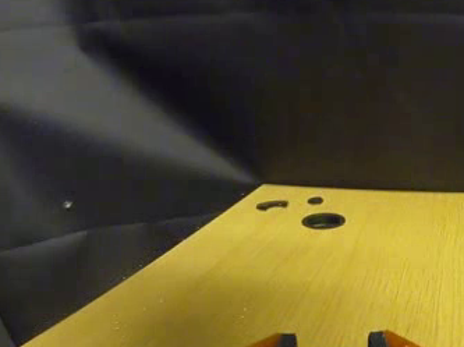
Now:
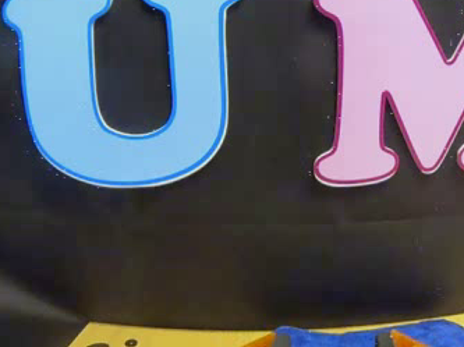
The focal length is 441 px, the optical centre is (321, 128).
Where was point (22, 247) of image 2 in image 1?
[206, 64]
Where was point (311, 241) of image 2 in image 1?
out of view
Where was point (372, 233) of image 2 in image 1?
out of view
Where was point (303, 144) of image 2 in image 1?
out of view
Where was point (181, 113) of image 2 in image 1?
out of view
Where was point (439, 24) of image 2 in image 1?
out of view
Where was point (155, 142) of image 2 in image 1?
out of view
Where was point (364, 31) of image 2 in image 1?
out of view
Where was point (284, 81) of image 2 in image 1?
out of view
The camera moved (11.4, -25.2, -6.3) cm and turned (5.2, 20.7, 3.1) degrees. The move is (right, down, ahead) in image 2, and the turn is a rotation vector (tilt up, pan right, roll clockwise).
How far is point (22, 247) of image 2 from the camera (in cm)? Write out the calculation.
In image 1: (206, 64)
Lens distortion: too large to triangulate
Depth by eye ≈ 56.4 cm
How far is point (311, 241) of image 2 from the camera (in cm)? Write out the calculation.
In image 1: out of view, so can't triangulate
Depth by eye ≈ 61.2 cm
